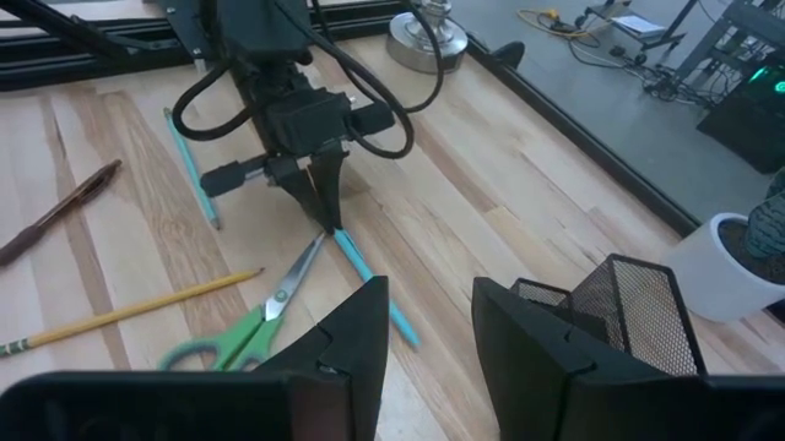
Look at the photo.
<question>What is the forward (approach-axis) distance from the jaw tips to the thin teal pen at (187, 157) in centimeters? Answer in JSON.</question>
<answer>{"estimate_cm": 31.8}</answer>
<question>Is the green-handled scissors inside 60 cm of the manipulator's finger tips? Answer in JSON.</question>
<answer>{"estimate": true}</answer>
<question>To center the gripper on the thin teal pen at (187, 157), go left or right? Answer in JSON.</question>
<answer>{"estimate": "left"}</answer>
